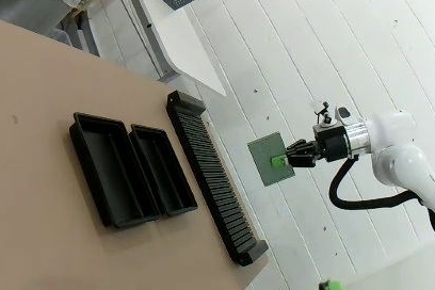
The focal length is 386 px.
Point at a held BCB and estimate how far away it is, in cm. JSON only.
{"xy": [268, 157], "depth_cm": 87.7}
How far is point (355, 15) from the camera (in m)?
2.014
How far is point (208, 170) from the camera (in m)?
0.988
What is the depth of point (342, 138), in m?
0.832
